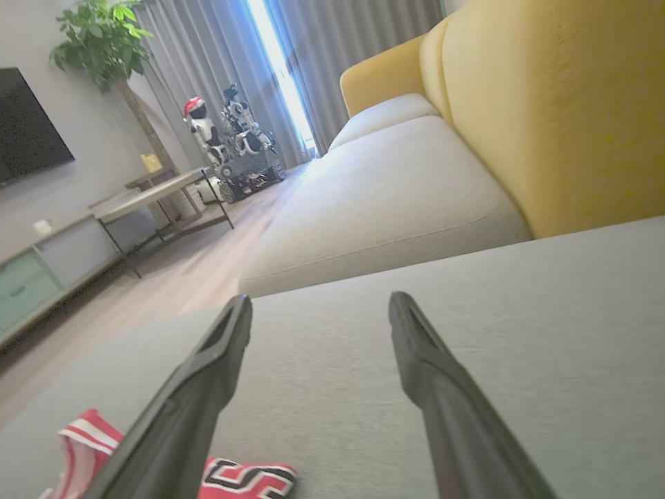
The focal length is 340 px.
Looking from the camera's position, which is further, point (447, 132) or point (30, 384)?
point (30, 384)

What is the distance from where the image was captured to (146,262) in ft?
8.36

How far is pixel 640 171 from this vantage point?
1.430 ft

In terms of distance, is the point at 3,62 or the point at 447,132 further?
the point at 3,62

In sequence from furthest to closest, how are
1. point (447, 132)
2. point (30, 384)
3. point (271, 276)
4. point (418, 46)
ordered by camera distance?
point (418, 46)
point (30, 384)
point (447, 132)
point (271, 276)

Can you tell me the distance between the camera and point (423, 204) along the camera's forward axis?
0.63m

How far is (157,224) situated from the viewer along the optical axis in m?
2.85

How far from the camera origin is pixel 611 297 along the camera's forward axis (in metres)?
0.26

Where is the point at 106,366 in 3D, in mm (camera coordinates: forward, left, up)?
(471, 334, -171)

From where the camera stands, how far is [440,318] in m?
0.31

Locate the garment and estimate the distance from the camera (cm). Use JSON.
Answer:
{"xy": [246, 478], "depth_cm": 19.7}

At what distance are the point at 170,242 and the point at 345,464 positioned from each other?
9.223ft

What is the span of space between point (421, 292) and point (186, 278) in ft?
5.80

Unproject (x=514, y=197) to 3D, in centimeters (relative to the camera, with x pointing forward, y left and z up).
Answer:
(62.2, -31.9, 9.1)

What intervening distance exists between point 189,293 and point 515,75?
5.209ft

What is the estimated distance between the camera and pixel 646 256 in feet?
0.97

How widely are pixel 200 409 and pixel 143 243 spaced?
308.1 cm

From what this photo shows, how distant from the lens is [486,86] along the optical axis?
2.279 feet
